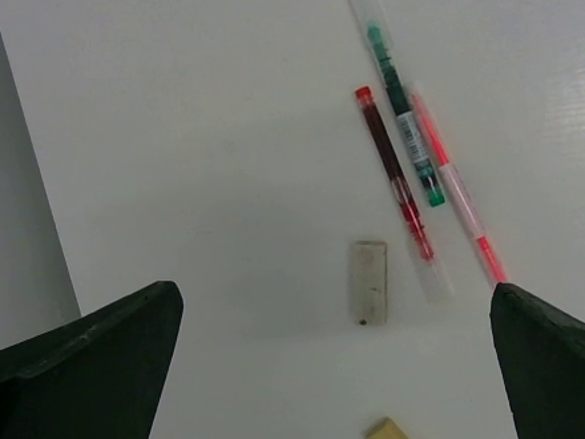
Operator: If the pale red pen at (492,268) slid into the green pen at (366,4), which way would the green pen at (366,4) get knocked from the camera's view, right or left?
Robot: left
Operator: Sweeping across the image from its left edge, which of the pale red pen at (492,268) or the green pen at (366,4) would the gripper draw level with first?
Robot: the green pen
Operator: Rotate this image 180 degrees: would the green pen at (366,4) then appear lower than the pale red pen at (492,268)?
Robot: yes
